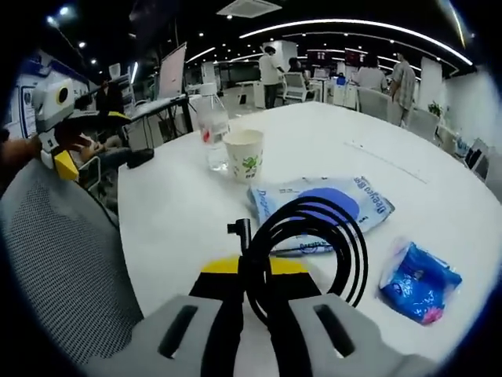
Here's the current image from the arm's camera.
If a grasp were aimed at the exact centre of this view, on which side of the gripper would the wipes pack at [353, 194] be, right or left?
A) left B) right
Answer: B
After rotating the photo 90 degrees clockwise, is the wipes pack higher or lower than the bottle at [212, 113]?
A) lower B) higher
Answer: A
Suppose the image is mirrored top-to-bottom; is the wipes pack then positioned lower in it than the bottle at [212, 113]?
A) no B) yes
Answer: A
